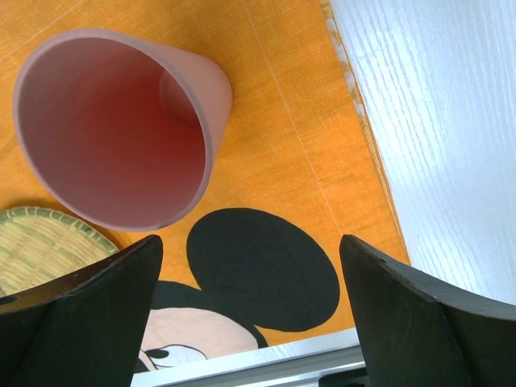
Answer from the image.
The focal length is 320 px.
Is the width of the pink cup above 20 cm? Format: JSON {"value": false}
What depth would a depth sensor at the camera report for the pink cup? I need it in cm. Format: JSON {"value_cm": 19.2}
